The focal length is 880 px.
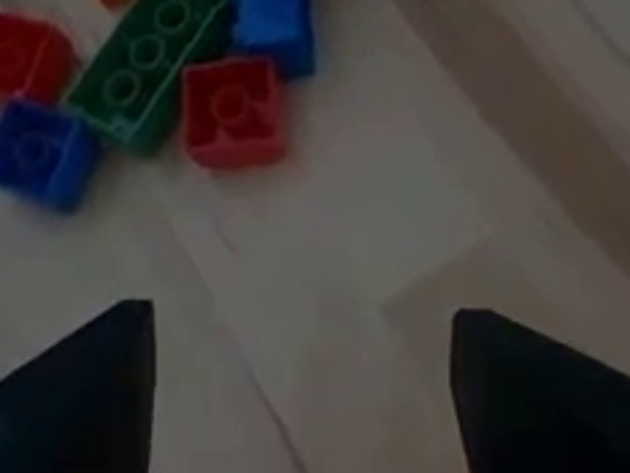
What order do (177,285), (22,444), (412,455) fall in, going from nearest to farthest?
(22,444) → (412,455) → (177,285)

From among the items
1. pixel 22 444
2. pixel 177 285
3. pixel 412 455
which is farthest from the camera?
pixel 177 285

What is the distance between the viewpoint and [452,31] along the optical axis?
31.3 centimetres

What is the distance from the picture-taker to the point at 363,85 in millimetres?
314

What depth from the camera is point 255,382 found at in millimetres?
295

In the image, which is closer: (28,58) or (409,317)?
(409,317)

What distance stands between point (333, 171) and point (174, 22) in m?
0.080

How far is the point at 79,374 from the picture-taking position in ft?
0.270

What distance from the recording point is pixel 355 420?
28.7cm

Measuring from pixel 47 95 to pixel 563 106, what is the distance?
183mm

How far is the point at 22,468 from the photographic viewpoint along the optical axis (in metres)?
0.064

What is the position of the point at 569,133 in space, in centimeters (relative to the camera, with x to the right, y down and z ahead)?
(8.3, -3.4, 29.8)

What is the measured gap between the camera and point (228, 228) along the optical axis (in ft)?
1.015

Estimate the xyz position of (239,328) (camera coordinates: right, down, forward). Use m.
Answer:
(-0.027, 0.031, 0.300)

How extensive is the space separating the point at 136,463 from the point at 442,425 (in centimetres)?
19.8

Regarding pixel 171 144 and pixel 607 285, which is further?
pixel 171 144

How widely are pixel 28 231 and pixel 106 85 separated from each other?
0.211 ft

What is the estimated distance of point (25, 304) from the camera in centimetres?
31.5

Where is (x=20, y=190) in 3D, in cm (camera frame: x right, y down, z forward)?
(-10.4, -1.6, 29.8)

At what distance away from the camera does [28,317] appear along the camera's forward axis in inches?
12.34

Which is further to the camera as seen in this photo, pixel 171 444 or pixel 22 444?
pixel 171 444

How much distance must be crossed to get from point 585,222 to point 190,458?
14.9cm

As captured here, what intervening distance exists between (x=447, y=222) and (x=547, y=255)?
0.108 ft
